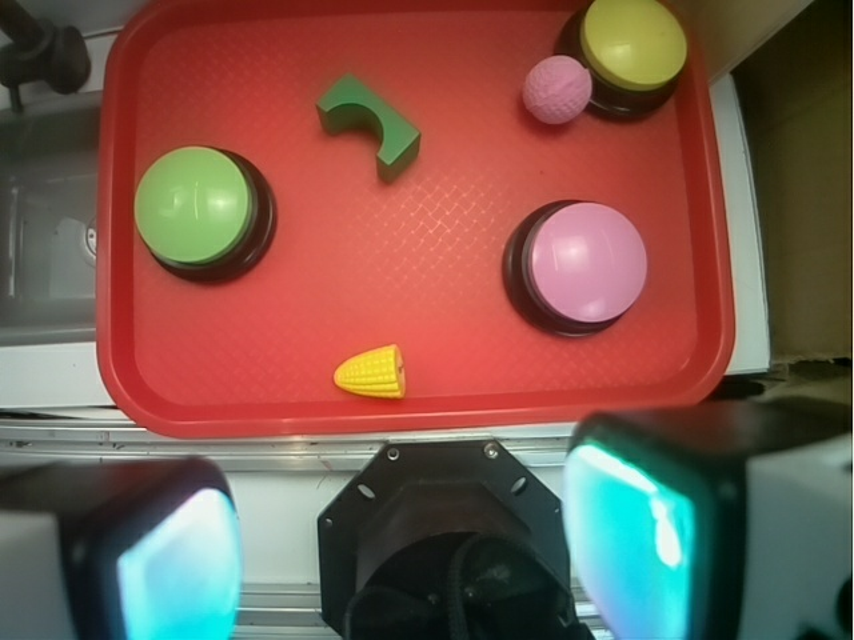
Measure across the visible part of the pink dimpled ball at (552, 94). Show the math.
True span: about 4.4 cm
Edge pixels: (533, 117), (579, 63)
Span in the image = sqrt((579 - 533)^2 + (117 - 63)^2) = 71 px
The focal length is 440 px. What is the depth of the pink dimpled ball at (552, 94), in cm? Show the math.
Depth = focal length * true span / span in the image = 440 * 4.4 / 71 = 27.3 cm
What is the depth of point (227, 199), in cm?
26.6
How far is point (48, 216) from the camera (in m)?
0.308
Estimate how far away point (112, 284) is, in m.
0.285
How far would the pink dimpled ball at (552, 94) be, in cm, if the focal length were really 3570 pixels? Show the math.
Depth = focal length * true span / span in the image = 3570 * 4.4 / 71 = 221.2 cm
